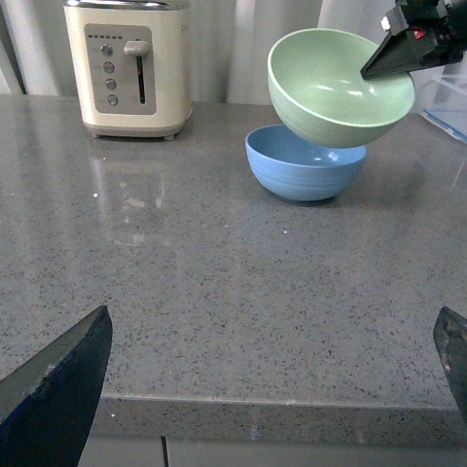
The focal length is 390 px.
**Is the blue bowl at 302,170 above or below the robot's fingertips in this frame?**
Above.

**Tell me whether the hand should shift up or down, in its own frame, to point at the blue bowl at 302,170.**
Down.

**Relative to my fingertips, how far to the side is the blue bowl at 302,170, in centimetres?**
Right 5.8 centimetres.

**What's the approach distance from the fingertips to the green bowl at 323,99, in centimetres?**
36.7 centimetres.

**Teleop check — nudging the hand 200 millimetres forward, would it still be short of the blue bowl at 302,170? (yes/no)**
Yes.

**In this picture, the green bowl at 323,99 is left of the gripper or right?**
Right.

